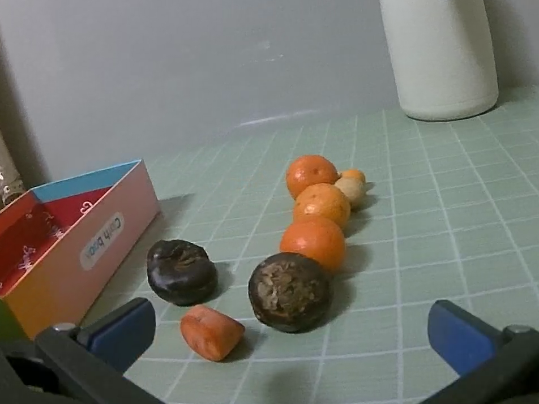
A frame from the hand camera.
Looking at the picture, what's the actual width of the dark round fruit at (290, 292)? In inches, please. Format: JSON
Answer: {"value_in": 1.8}
Is the dark round fruit at (290, 292) farther from the camera than the dark wrinkled fruit at (182, 272), or is it the other way around? Format: JSON
Answer: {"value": "dark wrinkled fruit"}
Give me the range from the camera to the white jug. In inches, please. Format: JSON
Answer: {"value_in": 16.5}
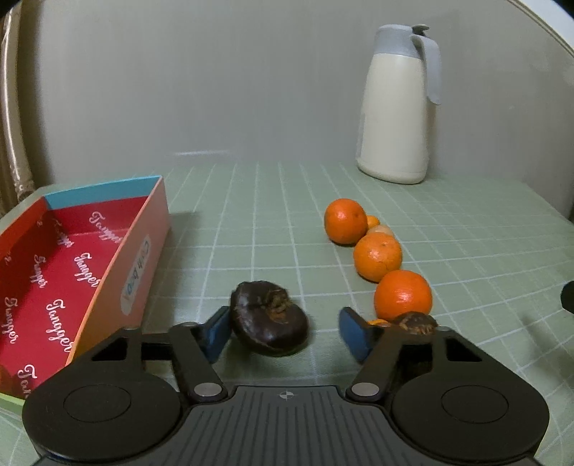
Looking at the picture, what's the actual width of the dark brown wrinkled fruit? In inches, please. Format: JSON
Answer: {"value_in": 1.8}
Is the dark brown wrinkled fruit farther from the camera than the green gridded worktop, or is it the other way around? Format: JSON
Answer: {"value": "green gridded worktop"}
Give me the range from the camera to the red-lined open cardboard box. In inches, please. Format: JSON
Answer: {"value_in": 8.7}
